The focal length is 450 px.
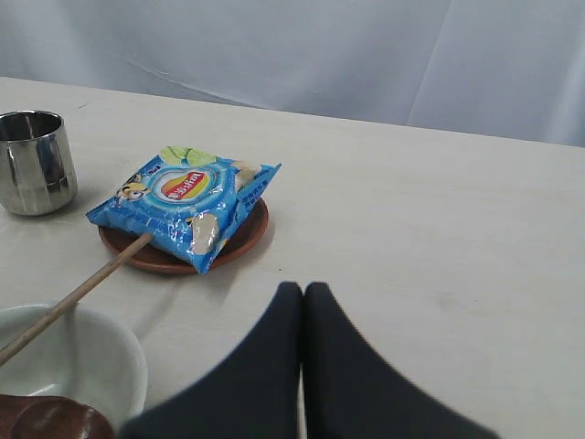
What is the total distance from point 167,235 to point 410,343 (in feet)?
0.689

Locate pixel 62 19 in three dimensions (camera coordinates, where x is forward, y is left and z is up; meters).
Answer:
(0.864, 0.435, 0.345)

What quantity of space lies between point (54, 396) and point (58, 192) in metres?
0.229

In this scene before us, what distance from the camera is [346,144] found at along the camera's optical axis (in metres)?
0.636

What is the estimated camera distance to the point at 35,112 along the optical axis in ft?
1.511

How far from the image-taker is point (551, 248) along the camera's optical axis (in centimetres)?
46.2

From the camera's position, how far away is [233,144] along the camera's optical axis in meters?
0.614

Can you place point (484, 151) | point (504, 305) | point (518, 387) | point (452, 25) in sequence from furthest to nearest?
point (452, 25) > point (484, 151) > point (504, 305) > point (518, 387)

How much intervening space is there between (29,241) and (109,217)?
8.6 cm

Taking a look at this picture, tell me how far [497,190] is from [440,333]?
26.5 centimetres

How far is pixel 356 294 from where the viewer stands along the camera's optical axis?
0.386 m

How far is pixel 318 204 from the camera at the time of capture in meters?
0.498

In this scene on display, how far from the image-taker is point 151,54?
89.9 cm

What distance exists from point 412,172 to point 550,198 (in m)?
0.164

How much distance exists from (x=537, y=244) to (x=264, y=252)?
0.924ft

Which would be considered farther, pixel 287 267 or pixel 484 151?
pixel 484 151

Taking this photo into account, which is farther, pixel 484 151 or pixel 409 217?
pixel 484 151

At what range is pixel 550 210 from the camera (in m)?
0.525

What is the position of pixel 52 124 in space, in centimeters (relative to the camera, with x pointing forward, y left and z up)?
(45.8, 24.1, 7.7)

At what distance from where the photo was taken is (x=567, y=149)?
67.2 cm

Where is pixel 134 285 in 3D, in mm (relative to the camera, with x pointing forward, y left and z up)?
(375, 130, -70)

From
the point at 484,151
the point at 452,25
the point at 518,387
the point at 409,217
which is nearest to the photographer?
the point at 518,387

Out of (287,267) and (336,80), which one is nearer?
(287,267)
